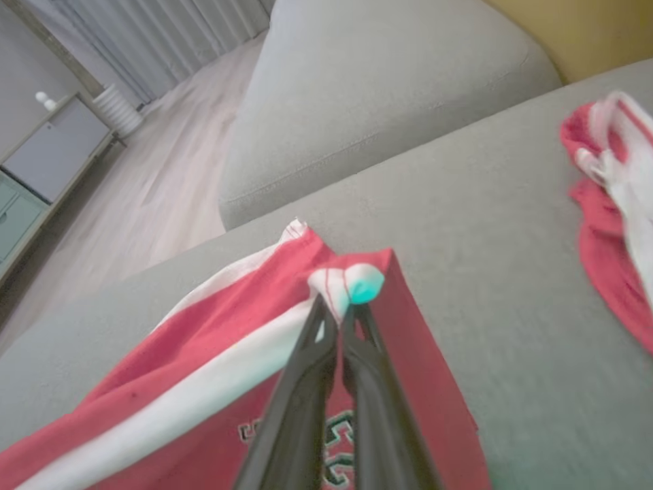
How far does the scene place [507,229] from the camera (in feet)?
0.758

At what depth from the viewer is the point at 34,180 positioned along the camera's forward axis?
198.7 centimetres

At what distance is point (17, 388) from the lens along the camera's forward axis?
1.428 ft

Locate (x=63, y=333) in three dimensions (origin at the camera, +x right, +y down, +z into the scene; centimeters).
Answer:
(-37.2, 12.5, 46.9)

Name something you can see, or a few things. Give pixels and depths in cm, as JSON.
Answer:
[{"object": "cabinet", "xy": [1, 204], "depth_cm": 179.7}, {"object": "grey cushion", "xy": [375, 101], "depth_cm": 50.4}]

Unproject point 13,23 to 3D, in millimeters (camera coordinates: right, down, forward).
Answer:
(-2247, -1593, 2457)

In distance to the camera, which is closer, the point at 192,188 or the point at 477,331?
the point at 477,331

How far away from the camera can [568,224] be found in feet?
0.702

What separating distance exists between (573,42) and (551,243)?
369 mm

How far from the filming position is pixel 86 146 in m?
2.393

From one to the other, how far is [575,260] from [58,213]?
312.7 centimetres

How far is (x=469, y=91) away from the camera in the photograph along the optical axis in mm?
444

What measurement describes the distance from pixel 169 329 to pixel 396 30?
0.624 metres

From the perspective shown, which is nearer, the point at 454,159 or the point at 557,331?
the point at 557,331

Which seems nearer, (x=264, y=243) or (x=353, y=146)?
(x=264, y=243)

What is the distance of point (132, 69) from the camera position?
10.603 ft

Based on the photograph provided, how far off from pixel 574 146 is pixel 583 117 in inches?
0.97

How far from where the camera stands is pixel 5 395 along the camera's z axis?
444mm
